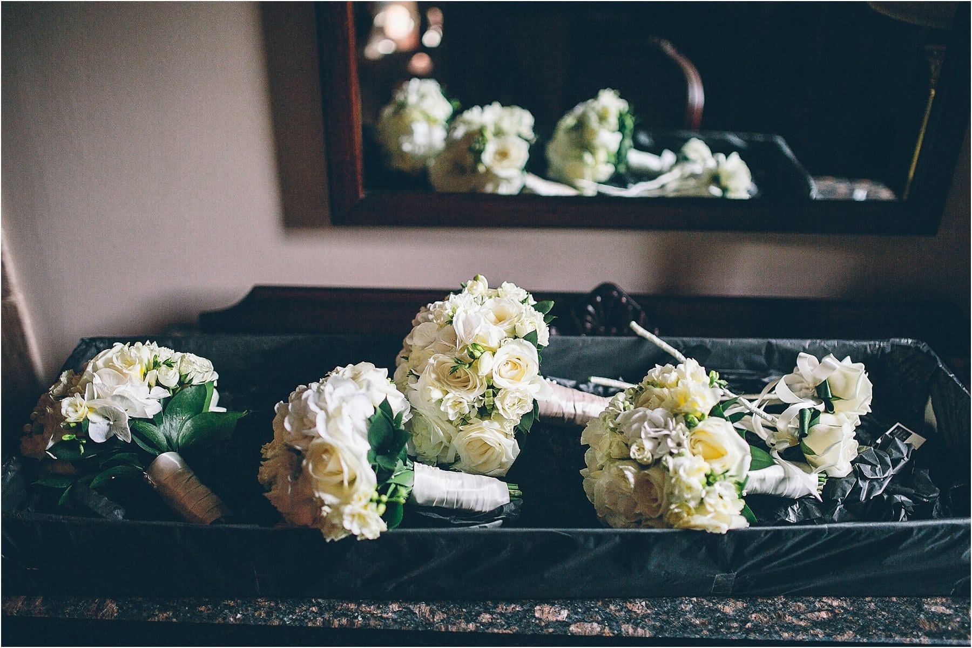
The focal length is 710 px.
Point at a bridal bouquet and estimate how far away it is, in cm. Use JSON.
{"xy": [358, 459], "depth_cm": 67.6}
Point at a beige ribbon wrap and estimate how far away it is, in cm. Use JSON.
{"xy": [458, 490], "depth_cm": 78.6}
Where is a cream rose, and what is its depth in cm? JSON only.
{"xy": [337, 472], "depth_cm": 68.2}
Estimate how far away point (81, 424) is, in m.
0.799
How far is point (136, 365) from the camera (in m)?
0.839
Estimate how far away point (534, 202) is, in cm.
117.0
